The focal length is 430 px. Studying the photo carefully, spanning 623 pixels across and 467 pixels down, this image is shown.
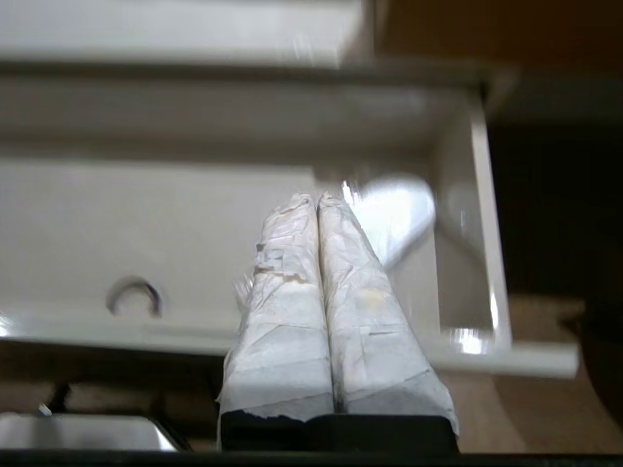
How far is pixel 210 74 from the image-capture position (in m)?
0.464

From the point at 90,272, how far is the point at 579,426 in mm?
955

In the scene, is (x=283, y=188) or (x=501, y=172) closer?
(x=283, y=188)

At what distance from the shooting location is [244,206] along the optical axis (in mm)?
598

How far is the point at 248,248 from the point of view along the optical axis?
1.890ft

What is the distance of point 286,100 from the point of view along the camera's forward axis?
20.09 inches

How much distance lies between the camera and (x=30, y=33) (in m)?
0.447

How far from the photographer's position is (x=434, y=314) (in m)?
0.562

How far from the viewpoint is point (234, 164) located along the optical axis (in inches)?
24.43

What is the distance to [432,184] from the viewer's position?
611 mm

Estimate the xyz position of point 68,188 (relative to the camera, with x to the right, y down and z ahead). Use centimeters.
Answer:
(-35.0, -6.5, 59.5)

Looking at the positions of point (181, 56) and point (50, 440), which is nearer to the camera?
point (181, 56)

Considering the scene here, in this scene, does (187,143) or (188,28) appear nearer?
(188,28)

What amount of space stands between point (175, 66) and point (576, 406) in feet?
3.194

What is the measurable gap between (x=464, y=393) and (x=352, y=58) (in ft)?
2.401

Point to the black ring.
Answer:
(134,296)

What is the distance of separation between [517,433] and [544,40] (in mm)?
767

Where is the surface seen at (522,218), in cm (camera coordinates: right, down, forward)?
(49.2, -3.6, 104.6)
